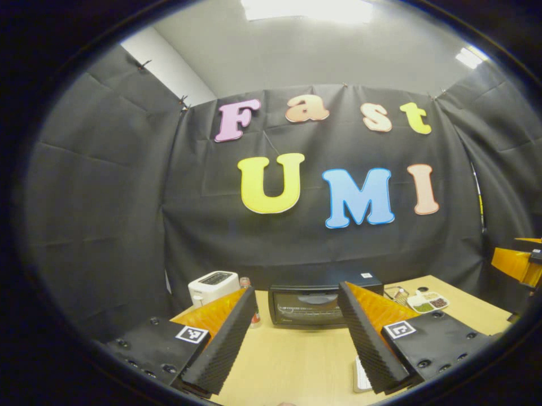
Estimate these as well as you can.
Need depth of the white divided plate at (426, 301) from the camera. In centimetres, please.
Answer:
The scene depth at the white divided plate at (426, 301) is 39.8cm.
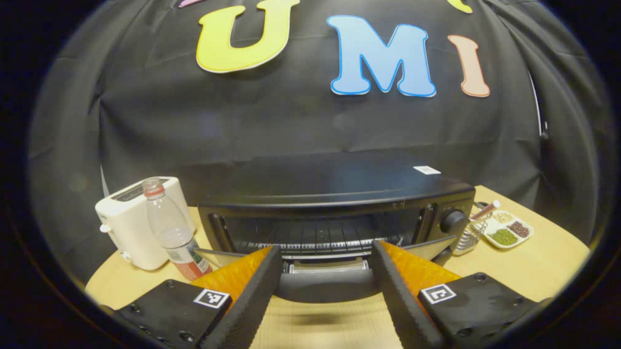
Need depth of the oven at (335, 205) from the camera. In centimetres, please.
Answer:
The scene depth at the oven at (335, 205) is 20.4cm.
